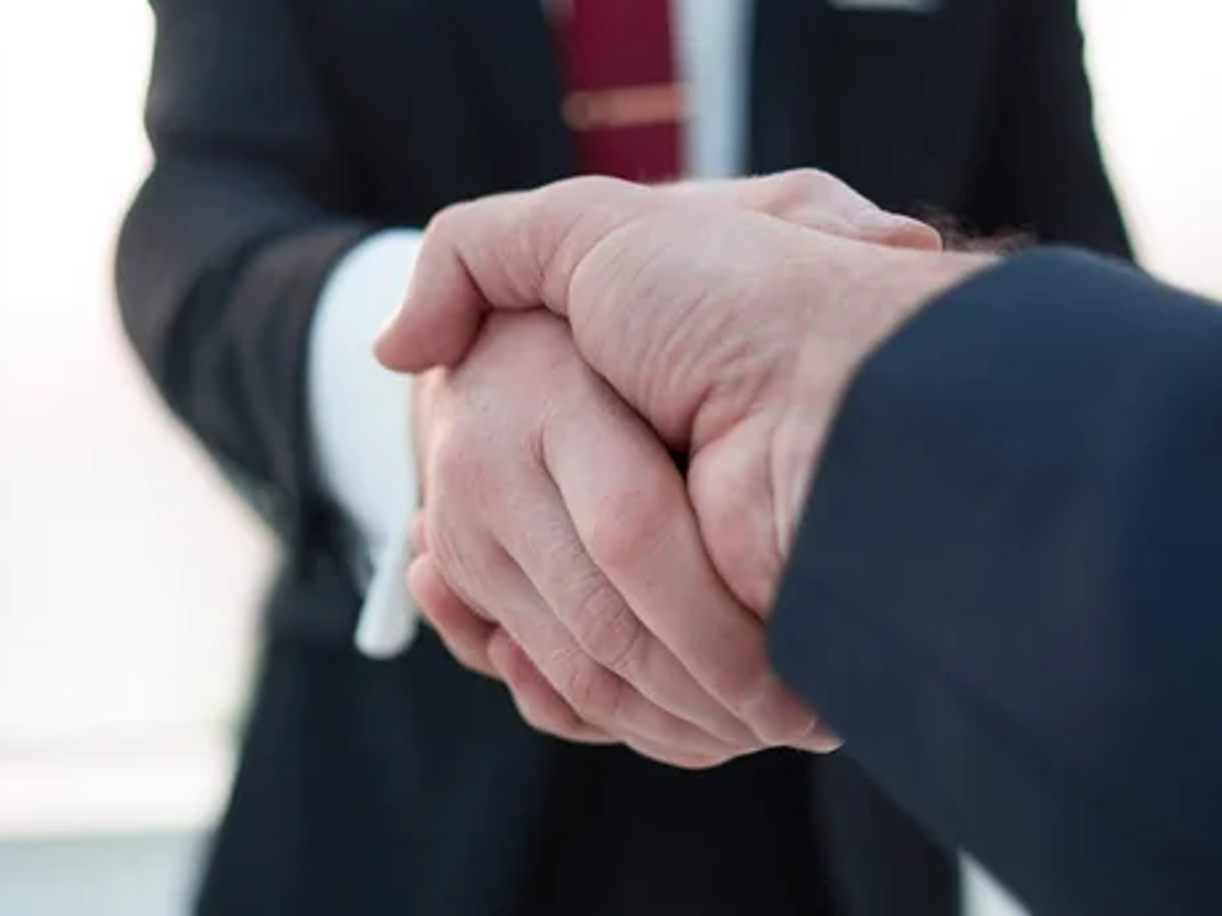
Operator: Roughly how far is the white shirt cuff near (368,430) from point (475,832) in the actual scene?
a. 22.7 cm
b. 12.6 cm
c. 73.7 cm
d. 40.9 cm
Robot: b. 12.6 cm
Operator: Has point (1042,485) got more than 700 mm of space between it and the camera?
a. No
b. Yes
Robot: a. No
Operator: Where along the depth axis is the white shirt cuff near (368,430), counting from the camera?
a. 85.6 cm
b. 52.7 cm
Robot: b. 52.7 cm
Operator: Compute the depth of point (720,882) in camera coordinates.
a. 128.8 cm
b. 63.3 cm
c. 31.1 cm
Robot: b. 63.3 cm
